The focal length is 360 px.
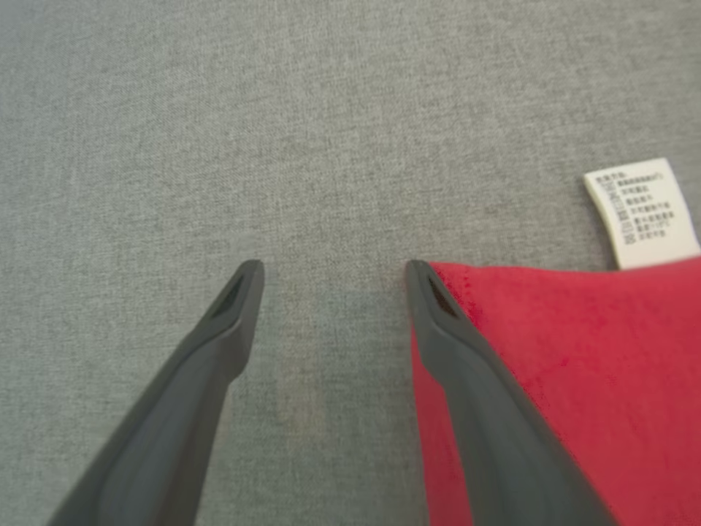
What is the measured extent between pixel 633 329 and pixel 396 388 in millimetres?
64

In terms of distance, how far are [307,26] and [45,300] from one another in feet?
0.49

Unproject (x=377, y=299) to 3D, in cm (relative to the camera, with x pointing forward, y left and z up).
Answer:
(11.2, -0.8, -1.1)

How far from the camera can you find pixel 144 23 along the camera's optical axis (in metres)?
0.15

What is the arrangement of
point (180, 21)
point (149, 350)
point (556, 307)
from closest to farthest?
point (556, 307), point (149, 350), point (180, 21)

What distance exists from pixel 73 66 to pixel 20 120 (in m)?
0.04

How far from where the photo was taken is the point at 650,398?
0.09 meters

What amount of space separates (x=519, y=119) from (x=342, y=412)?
4.23 inches

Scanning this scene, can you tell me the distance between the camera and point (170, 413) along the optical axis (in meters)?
0.06

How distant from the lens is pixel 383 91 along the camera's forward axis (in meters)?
0.12

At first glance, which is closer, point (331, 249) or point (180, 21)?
point (331, 249)

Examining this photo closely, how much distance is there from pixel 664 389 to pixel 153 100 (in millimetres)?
191

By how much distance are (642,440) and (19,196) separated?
0.23 meters

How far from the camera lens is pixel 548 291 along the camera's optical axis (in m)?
0.10

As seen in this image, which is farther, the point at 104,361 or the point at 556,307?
the point at 104,361

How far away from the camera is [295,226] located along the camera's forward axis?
0.391 ft

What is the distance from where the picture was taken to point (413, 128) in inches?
4.68

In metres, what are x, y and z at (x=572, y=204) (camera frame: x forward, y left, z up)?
(0.109, -0.066, 0.017)

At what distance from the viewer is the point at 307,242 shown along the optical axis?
118mm

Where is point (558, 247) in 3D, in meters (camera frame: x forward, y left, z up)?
(0.108, -0.061, 0.005)

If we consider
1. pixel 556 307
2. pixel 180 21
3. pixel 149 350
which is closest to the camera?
pixel 556 307

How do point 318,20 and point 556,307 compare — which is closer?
point 556,307

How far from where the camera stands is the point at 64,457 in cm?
12.2
